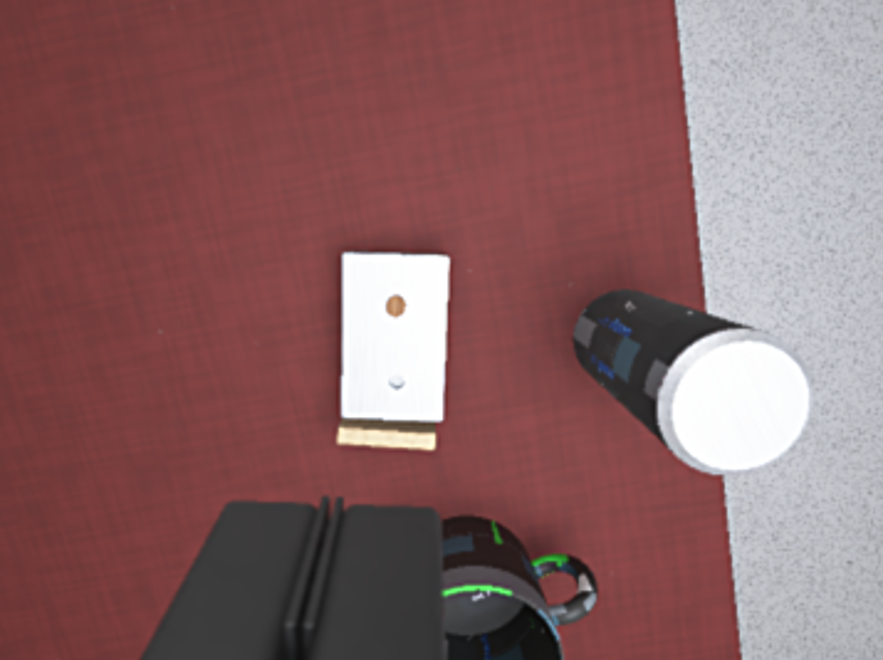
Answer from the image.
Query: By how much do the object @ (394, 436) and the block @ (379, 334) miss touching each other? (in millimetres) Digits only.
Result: 4
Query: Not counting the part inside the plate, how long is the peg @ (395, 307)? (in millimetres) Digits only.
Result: 9
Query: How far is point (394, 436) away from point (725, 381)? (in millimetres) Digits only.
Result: 163
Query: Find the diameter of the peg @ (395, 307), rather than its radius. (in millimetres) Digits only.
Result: 11
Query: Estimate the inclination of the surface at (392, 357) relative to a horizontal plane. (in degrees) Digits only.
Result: 0
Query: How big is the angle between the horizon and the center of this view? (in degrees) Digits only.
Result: 80
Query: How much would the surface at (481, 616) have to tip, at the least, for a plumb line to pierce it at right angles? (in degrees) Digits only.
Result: 0
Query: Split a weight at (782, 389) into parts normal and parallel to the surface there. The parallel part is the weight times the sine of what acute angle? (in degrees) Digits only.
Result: 0
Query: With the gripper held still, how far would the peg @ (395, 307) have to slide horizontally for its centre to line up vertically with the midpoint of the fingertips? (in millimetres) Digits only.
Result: 3
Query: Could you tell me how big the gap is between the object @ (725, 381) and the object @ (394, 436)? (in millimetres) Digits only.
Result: 85
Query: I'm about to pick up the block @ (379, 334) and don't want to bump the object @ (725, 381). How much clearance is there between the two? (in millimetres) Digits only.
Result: 71
